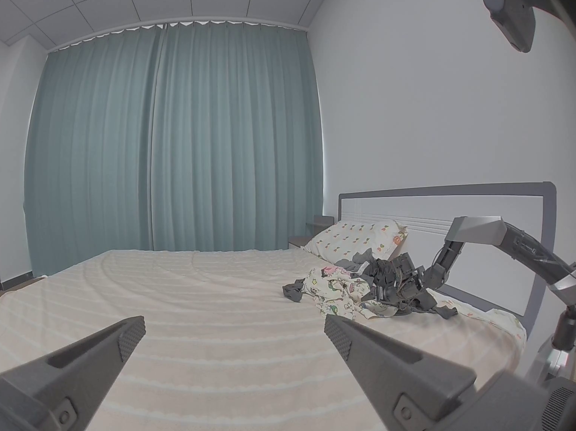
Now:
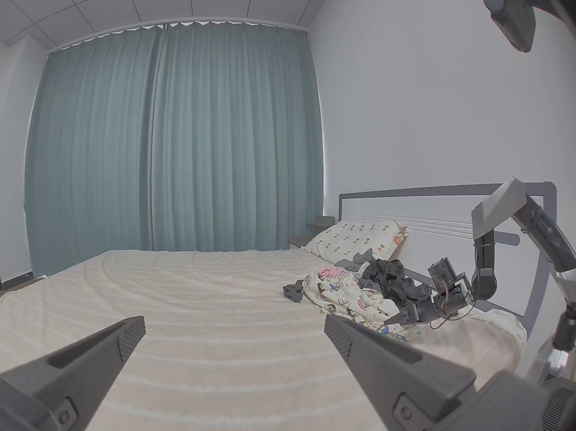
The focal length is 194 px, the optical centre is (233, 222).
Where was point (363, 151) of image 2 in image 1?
[363, 151]
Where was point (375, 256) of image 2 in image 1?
[375, 255]
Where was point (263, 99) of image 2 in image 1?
[263, 99]
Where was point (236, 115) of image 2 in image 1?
[235, 114]
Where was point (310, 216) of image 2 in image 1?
[310, 215]
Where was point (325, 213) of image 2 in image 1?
[324, 213]
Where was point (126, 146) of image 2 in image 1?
[126, 146]
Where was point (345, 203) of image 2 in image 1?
[345, 203]
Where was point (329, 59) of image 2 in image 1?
[329, 59]
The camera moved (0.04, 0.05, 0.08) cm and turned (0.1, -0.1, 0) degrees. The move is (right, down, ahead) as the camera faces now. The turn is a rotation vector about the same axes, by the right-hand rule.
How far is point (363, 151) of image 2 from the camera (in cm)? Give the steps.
In image 1: (363, 151)
Lens distortion: too large to triangulate
Depth ≈ 119.2 cm
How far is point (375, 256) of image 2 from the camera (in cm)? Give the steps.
In image 1: (375, 255)
Lens distortion: too large to triangulate
Depth ≈ 76.6 cm
